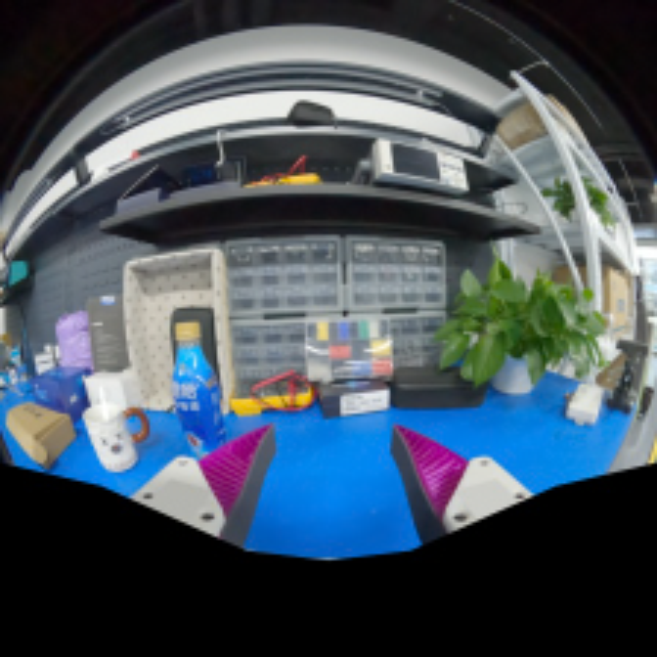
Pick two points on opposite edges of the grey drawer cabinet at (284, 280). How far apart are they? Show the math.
Actual size ~ 17.4 cm
Edge pixels: (284, 239), (284, 312)
Apparent size = 312 - 239 = 73 px
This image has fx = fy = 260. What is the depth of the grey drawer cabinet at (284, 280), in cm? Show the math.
Distance = focal length * actual size / apparent size = 260 * 17.4 / 73 = 62.0 cm
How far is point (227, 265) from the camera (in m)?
0.557
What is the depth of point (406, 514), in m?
0.219
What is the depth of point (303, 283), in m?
0.590
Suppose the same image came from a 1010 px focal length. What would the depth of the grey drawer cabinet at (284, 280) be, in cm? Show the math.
Distance = focal length * actual size / apparent size = 1010 * 17.4 / 73 = 240.7 cm
